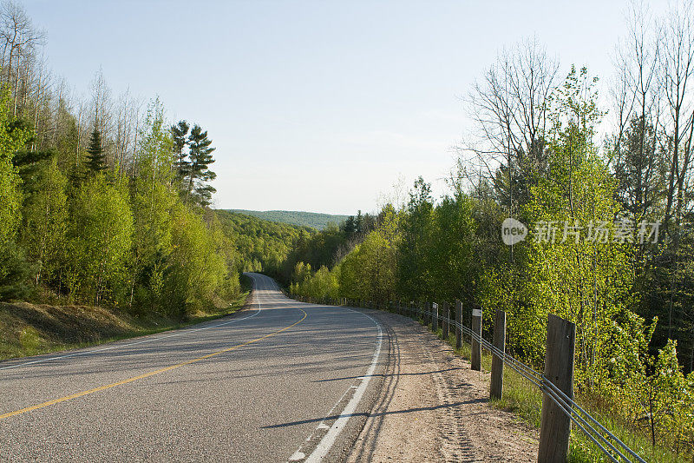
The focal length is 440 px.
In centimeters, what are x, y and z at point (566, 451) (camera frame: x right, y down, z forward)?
(199, 199, 401)

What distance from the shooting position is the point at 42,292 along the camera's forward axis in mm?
20500

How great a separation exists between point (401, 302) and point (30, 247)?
25118 mm

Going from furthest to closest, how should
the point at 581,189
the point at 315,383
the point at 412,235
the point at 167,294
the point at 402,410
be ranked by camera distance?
the point at 412,235
the point at 167,294
the point at 581,189
the point at 315,383
the point at 402,410

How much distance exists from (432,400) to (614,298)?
23.6 ft

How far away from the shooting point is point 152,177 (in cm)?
2558

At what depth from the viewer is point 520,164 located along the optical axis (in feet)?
78.4

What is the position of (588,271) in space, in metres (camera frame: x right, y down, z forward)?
(6.25, 1.03, 11.46)

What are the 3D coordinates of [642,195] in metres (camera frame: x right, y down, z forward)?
(15.10, -1.82, 22.64)

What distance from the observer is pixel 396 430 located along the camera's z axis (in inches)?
201

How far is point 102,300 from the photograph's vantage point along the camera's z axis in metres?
22.4

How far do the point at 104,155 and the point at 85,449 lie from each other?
1366 inches

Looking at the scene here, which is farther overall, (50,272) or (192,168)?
(192,168)

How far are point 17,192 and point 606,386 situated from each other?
20344 mm

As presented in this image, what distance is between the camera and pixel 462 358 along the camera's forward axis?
11.1 metres

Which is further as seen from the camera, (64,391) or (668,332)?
(668,332)

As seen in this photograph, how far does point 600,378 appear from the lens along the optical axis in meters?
10.6

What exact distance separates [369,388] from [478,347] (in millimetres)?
3254

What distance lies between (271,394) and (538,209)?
10.6 metres

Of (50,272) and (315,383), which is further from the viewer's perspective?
(50,272)

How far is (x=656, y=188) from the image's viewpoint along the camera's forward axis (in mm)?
22547

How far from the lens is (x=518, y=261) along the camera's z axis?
2228 cm

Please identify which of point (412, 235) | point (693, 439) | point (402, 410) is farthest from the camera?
point (412, 235)
